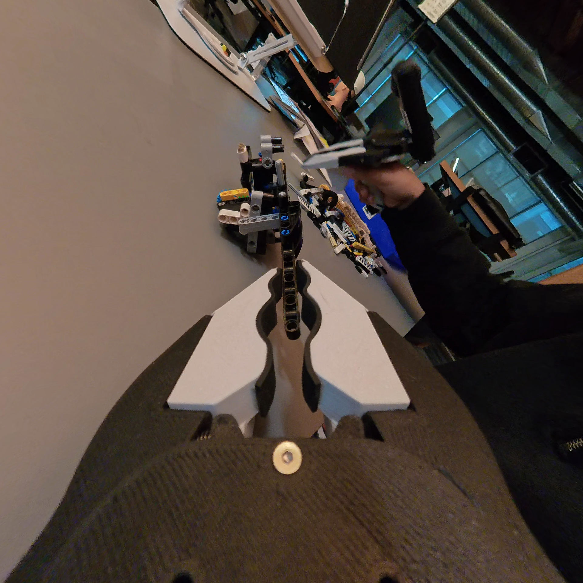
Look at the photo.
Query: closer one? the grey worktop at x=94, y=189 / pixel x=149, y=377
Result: Pixel x=149, y=377
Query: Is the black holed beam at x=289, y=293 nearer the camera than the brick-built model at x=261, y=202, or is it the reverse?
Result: The black holed beam
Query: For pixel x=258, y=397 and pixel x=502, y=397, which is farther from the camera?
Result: Pixel x=502, y=397
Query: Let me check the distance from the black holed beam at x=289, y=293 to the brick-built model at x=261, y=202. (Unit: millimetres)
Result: 83 mm
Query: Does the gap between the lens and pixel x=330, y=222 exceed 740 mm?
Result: No
